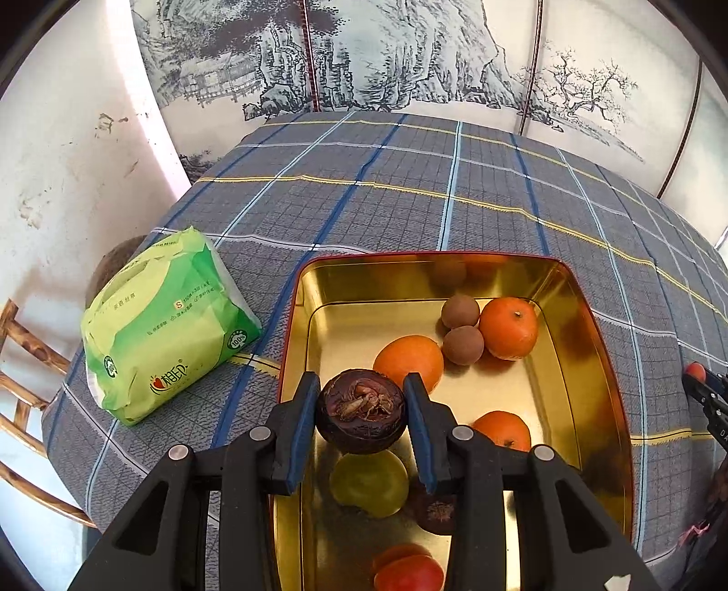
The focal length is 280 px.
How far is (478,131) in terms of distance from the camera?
398 millimetres

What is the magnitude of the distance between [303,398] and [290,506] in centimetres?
5.9

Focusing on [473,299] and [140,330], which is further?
[473,299]

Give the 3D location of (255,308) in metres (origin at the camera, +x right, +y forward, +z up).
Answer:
(-0.079, 0.198, 0.000)

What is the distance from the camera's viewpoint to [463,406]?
15.3cm

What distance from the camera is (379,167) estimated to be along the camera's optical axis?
1.011 feet

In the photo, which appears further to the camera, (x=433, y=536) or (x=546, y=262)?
(x=546, y=262)

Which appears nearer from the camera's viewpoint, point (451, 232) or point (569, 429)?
point (569, 429)

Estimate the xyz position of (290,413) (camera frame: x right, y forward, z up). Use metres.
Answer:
(-0.025, 0.089, -0.036)

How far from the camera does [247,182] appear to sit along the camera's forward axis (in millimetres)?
309

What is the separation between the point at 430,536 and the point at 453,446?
0.305 ft

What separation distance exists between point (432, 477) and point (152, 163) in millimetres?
1039

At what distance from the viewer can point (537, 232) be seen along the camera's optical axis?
23.8cm

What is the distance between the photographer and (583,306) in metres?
0.133

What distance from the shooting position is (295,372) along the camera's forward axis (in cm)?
13.6

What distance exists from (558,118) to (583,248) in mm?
481

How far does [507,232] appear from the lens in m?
0.237

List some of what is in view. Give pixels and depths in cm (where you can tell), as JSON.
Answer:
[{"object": "painted screen", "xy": [409, 54]}, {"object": "wooden chair", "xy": [36, 348]}, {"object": "dark purple mangosteen", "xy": [361, 409], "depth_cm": 9.9}, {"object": "gold toffee tin", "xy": [587, 318], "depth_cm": 13.0}, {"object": "green fruit", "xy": [368, 484], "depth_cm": 10.4}, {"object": "green tissue pack", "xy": [159, 323], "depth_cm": 13.3}]
